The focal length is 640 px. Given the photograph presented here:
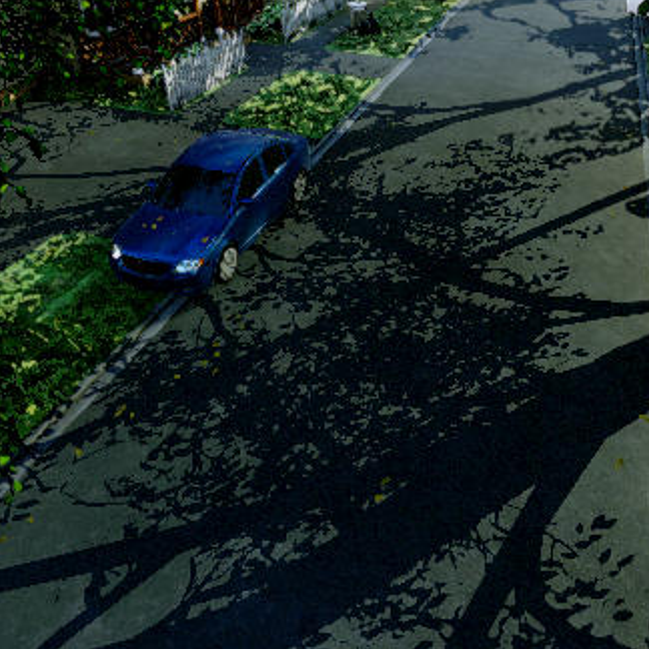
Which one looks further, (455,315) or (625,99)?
(625,99)

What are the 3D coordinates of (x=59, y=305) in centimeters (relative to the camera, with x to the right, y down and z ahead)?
(-389, -34, 962)

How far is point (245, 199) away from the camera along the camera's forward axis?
984cm

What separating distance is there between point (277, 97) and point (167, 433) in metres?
11.5

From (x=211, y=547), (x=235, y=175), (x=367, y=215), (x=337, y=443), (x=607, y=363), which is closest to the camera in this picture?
(x=211, y=547)

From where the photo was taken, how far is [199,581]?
245 inches

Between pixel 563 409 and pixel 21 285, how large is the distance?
26.3ft

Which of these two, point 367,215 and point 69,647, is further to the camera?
point 367,215

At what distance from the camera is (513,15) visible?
23.5 metres

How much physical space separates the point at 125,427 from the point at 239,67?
1373 centimetres

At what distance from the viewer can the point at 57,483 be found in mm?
7201

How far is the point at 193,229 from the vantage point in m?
9.51

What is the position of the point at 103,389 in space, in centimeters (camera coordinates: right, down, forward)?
(-276, 76, 831)

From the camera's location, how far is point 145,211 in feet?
32.6

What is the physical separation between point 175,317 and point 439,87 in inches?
445

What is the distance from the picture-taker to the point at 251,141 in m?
10.7

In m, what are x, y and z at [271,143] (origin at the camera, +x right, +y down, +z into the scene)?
(-0.91, -3.17, 10.80)

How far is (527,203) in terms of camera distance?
37.9 ft

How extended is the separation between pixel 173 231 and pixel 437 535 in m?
5.66

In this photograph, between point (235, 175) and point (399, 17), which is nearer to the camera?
point (235, 175)

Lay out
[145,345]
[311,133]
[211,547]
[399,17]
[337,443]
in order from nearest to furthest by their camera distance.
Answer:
[211,547]
[337,443]
[145,345]
[311,133]
[399,17]

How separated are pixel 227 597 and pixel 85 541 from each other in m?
1.59

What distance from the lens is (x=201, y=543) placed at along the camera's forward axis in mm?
6533
